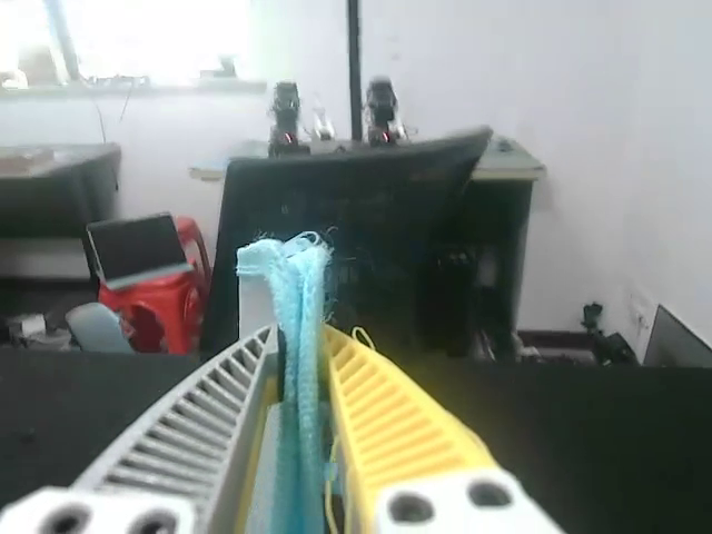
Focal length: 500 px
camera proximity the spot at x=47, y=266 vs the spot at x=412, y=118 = spot at x=412, y=118
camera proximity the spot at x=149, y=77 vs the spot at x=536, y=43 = spot at x=536, y=43
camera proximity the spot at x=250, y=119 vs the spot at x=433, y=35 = spot at x=433, y=35
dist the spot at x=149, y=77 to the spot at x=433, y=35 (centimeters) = 102
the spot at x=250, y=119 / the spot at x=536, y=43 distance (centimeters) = 97
